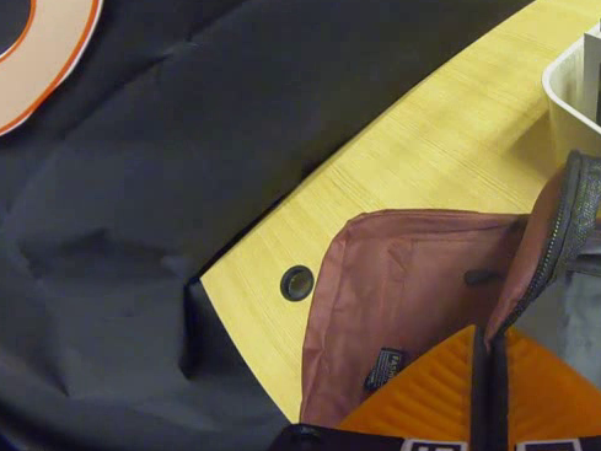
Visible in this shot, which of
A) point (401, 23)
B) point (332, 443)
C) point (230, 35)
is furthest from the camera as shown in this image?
point (401, 23)

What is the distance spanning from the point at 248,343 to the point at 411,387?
0.466m

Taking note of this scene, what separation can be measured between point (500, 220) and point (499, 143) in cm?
18.2

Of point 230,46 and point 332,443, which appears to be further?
point 230,46

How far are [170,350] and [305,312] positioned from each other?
0.693 feet

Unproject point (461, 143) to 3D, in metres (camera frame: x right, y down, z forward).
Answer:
(0.213, -0.127, 0.485)

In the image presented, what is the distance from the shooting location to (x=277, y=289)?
1.779 feet

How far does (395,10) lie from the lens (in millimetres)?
400

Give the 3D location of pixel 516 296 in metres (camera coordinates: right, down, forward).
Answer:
(0.073, 0.031, 0.121)

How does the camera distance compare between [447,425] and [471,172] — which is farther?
[471,172]

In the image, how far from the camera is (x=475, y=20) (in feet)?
1.621

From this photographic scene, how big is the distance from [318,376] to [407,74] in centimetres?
46.5

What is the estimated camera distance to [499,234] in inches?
12.82

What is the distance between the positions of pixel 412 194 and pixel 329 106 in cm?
16.9

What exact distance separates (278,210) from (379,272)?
0.875ft

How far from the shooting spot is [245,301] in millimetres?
565

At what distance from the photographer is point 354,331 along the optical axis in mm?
351

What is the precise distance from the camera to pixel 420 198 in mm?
481

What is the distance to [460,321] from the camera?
1.019 feet

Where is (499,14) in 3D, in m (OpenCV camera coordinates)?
(0.306, -0.413, 0.514)

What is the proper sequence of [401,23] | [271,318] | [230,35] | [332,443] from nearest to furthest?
[332,443] → [230,35] → [401,23] → [271,318]

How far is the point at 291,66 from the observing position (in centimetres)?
39.9

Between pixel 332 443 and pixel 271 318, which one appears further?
pixel 271 318
